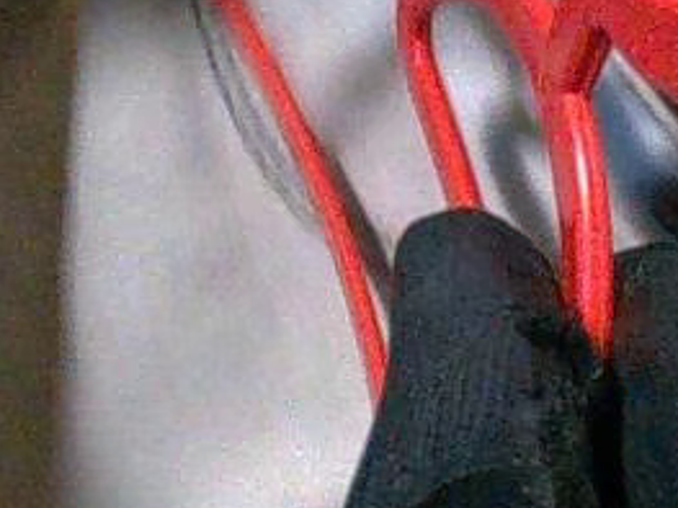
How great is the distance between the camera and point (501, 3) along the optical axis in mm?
98

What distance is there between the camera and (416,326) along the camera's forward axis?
77 millimetres

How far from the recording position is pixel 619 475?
0.226ft

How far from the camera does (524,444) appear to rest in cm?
6.5

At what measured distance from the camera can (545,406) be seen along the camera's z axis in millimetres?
68

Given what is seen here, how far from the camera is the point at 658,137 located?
9.5 centimetres

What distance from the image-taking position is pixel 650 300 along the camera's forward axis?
0.079 meters

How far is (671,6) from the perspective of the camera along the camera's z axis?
0.212 feet

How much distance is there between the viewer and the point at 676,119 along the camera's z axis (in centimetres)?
9.0
